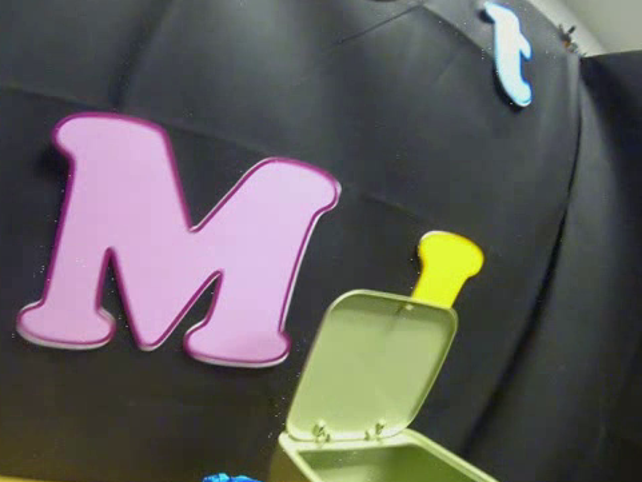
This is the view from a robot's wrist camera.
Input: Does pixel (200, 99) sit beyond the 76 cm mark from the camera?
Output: No
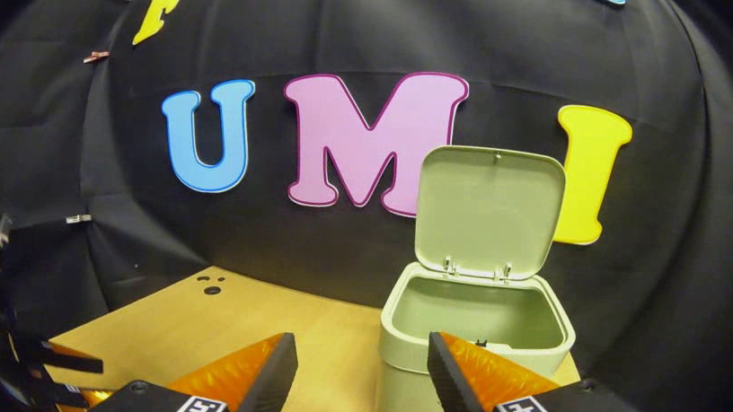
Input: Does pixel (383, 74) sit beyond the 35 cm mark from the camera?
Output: Yes
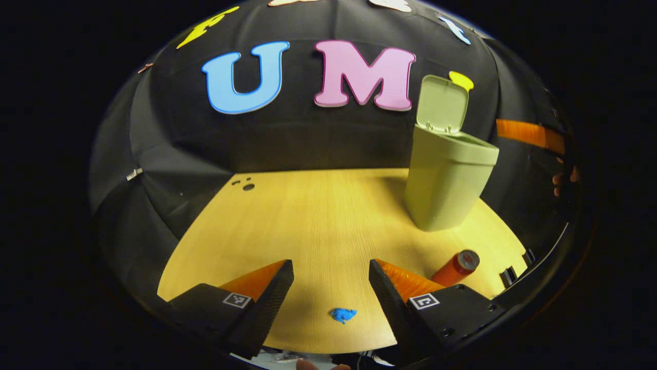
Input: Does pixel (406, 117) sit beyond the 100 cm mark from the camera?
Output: No
